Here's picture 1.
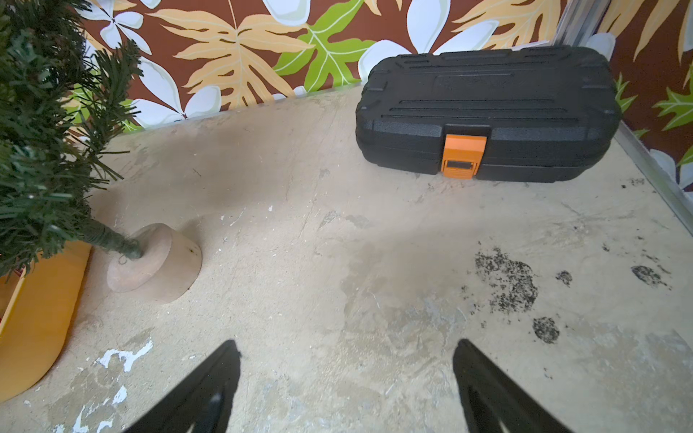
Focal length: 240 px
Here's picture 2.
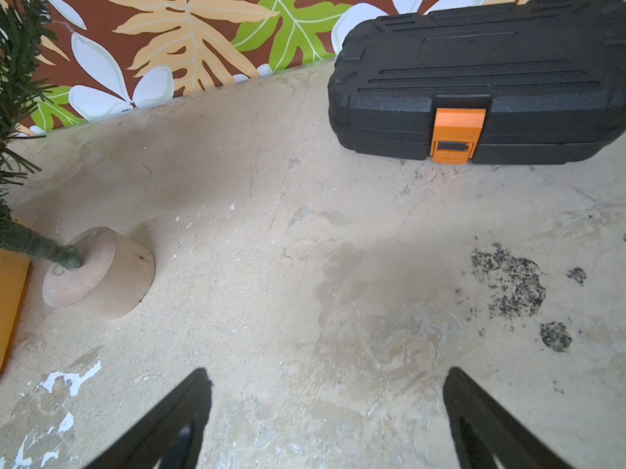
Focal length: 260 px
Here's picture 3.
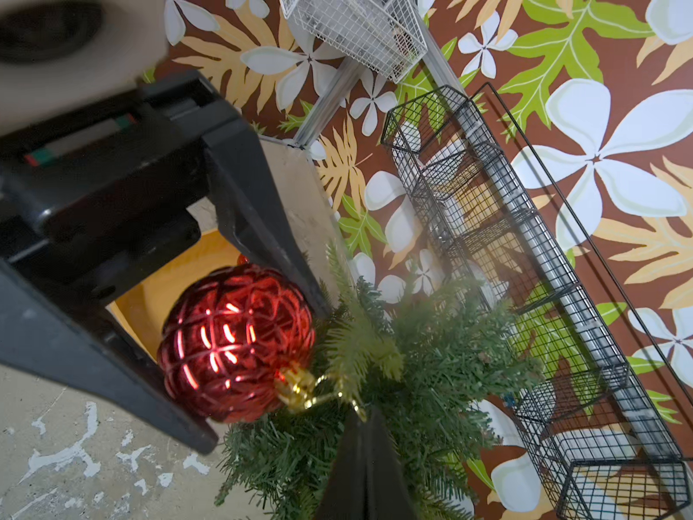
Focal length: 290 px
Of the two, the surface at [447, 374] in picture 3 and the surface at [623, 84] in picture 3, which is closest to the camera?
surface at [447, 374] in picture 3

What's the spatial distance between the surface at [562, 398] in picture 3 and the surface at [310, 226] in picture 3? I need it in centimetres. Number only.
57.7

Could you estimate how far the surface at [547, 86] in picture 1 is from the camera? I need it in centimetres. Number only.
23.8

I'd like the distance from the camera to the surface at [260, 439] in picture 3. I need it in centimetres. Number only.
22.1

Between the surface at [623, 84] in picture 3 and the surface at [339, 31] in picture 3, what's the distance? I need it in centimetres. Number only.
40.8

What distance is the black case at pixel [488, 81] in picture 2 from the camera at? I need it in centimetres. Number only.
20.3

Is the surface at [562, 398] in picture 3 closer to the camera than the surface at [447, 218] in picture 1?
Nope

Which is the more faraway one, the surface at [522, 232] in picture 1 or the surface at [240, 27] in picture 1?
surface at [240, 27] in picture 1

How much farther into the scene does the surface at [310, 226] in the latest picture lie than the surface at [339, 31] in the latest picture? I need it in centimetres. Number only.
25.3

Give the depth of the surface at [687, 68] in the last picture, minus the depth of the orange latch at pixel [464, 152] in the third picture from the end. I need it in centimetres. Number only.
8.3

